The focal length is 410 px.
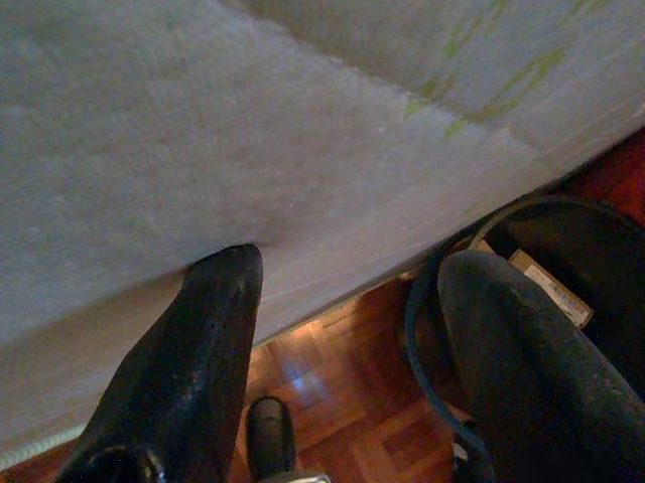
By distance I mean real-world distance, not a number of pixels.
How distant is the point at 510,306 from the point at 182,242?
61 millimetres

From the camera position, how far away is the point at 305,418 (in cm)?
59.8

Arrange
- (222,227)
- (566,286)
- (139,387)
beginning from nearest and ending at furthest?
(139,387), (222,227), (566,286)

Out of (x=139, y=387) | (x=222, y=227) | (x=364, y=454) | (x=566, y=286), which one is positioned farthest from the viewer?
(x=364, y=454)

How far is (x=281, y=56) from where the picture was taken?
49mm

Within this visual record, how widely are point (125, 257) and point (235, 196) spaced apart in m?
0.023

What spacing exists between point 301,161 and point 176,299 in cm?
3.7

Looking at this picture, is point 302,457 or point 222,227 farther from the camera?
point 302,457

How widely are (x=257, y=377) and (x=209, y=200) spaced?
0.574m

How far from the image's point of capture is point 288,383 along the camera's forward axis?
0.605m

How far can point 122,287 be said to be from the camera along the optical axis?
86 millimetres

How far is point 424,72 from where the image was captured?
63 millimetres

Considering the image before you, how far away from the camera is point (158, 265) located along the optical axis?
0.084m

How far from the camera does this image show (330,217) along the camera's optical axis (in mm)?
112

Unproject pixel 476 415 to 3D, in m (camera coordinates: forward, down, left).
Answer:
(0.080, 0.034, -0.030)

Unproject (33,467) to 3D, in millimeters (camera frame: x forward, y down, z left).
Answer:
(523, 286, 373)

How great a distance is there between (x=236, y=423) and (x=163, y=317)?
24 mm

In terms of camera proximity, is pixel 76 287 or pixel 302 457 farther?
pixel 302 457

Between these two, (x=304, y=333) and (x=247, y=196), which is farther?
(x=304, y=333)

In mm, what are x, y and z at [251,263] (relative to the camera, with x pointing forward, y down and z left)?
(92, 4, 17)

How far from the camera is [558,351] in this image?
0.061 meters

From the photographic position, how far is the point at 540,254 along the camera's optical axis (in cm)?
50.9
